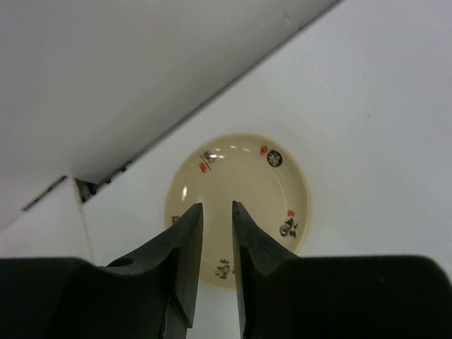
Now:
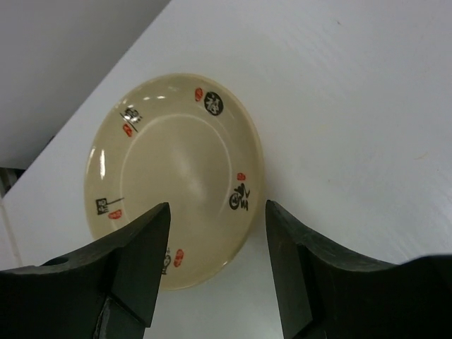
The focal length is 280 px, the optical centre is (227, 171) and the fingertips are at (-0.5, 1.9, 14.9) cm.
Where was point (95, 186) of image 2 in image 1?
[173, 206]
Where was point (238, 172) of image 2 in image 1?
[288, 210]
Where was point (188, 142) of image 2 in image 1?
[252, 183]
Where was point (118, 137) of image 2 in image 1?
[195, 171]
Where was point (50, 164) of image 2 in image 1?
[129, 182]
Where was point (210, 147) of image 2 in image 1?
[268, 189]
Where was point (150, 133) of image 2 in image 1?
[220, 172]
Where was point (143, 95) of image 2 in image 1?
[220, 144]
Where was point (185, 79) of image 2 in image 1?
[255, 138]
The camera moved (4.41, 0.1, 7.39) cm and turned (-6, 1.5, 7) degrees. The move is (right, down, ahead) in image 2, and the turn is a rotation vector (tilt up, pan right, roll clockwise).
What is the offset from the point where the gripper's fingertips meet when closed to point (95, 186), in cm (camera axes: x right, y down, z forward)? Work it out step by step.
Same point in image 1: (173, 206)
Lens distortion: small
Without the rotation = (173, 206) rotated by (6, -1.5, -7) degrees = (169, 183)
Shift in x = 169 - 95 = 74 px
Pixels from centre = 169 - 227 = -58 px
Depth = (focal length * move right - pixels from centre * move ahead) / shift = (280 * 4.41 - (-58) * 7.39) / 74 = (1234.8 - (-428.62)) / 74 = 1663.42 / 74 = 22.5 cm
Right of the camera = (x - centre x) * depth / focal length = (95 - 227) * 22.5 / 280 = -10.6 cm
Down from the camera = (y - centre y) * depth / focal length = (186 - 171) * 22.5 / 280 = 1.2 cm
From the fingertips = (right, down, depth) - fingertips = (-10.6, 1.2, 22.5) - (-0.5, 1.9, 14.9) = (-10.1, -0.7, 7.6) cm
Between the fingers? no
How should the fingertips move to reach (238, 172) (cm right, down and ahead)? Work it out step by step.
Same point in image 1: (288, 210)
Lens distortion: small
Without the rotation = (288, 210) rotated by (6, -1.5, -7) degrees = (282, 173)
Shift in x = 282 - 238 = 44 px
Pixels from centre = 282 - 227 = 55 px
Depth = (focal length * move right - pixels from centre * move ahead) / shift = (280 * 4.41 - 55 * 7.39) / 44 = (1234.8 - 406.45) / 44 = 828.35 / 44 = 18.8 cm
Right of the camera = (x - centre x) * depth / focal length = (238 - 227) * 18.8 / 280 = 0.7 cm
Down from the camera = (y - centre y) * depth / focal length = (172 - 171) * 18.8 / 280 = 0.1 cm
From the fingertips = (right, down, depth) - fingertips = (0.7, 0.1, 18.8) - (-0.5, 1.9, 14.9) = (1.2, -1.8, 3.9) cm
Between the fingers? no
